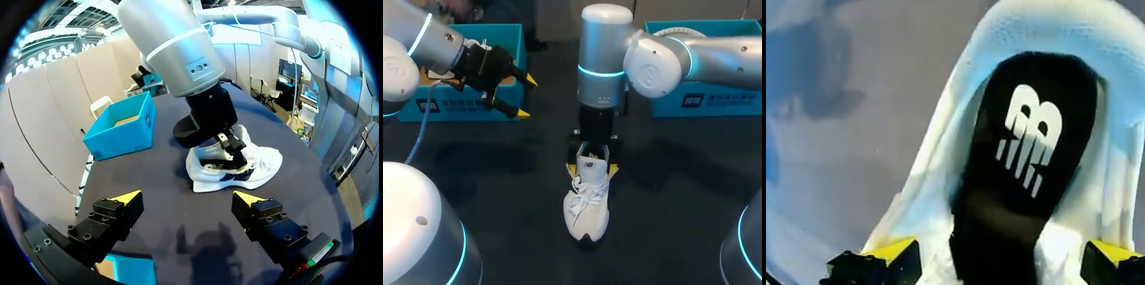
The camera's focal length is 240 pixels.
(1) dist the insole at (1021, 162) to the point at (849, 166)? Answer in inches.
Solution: roughly 6.6 inches
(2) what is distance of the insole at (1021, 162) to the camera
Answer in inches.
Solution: 4.7 inches.
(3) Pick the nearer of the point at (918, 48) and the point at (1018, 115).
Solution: The point at (1018, 115) is nearer the lens.
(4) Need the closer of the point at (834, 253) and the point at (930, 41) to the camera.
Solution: The point at (930, 41) is nearer the lens.
